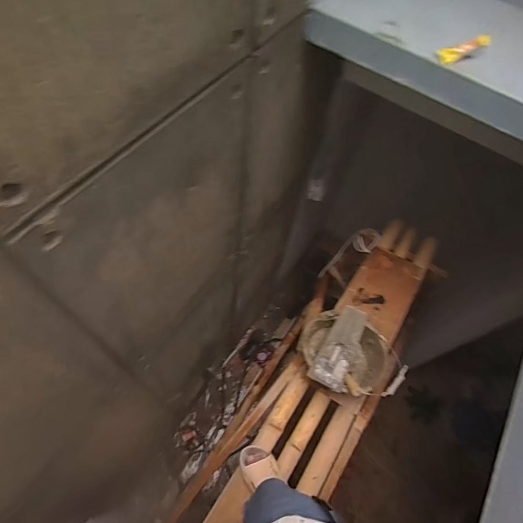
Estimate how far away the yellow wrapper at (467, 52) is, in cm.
80.4
